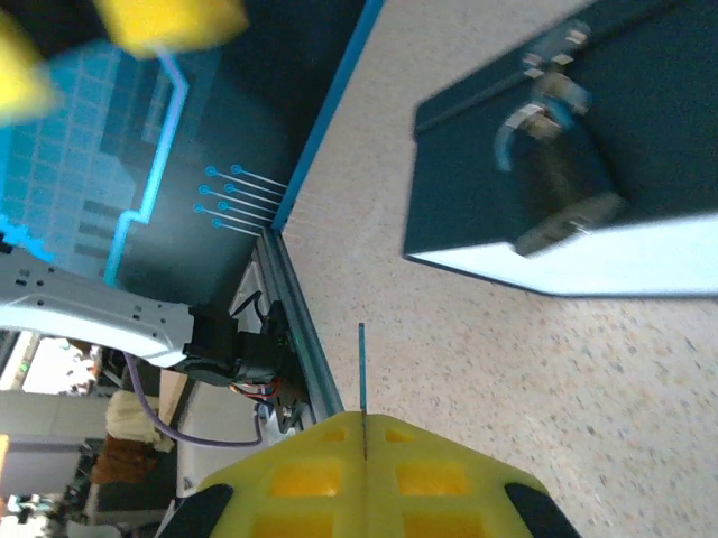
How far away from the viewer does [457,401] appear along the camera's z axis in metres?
0.321

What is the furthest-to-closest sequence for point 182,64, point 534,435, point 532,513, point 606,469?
point 182,64 > point 534,435 > point 606,469 > point 532,513

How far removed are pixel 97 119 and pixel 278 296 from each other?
385 millimetres

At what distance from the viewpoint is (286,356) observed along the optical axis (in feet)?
1.901

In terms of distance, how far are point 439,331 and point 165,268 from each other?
0.646m

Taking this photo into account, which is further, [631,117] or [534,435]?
[534,435]

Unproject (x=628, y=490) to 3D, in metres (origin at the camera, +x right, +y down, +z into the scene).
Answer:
(0.131, 0.106, 0.212)

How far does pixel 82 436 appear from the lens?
5.634 m

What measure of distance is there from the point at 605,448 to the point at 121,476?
3.559 m

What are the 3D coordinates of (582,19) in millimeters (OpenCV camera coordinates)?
(71, -81, 138)

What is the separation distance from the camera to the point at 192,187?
761mm

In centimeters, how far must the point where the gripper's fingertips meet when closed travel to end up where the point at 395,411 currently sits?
30.1

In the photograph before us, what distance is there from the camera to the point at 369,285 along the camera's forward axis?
0.466 metres

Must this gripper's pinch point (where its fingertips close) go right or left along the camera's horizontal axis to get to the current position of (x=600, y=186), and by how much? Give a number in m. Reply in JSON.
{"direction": "right", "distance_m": 0.062}

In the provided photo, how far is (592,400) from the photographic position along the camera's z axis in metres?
0.237

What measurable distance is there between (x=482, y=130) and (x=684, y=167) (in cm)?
7.9

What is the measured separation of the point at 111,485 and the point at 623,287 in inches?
143.10

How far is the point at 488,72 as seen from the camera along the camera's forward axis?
172 mm

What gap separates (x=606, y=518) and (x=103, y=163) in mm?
777

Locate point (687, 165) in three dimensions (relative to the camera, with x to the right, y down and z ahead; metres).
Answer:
(0.079, -0.026, 0.106)

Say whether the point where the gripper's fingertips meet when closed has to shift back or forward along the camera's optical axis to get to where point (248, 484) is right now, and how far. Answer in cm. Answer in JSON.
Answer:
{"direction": "back", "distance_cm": 2.9}

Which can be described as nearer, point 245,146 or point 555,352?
point 555,352

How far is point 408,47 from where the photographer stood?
0.511m

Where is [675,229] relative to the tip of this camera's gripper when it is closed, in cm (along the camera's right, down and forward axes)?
(7.9, -4.6, 1.8)

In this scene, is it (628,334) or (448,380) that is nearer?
(628,334)

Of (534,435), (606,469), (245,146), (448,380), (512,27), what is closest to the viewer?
(606,469)

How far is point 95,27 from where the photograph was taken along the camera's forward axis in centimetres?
14.5
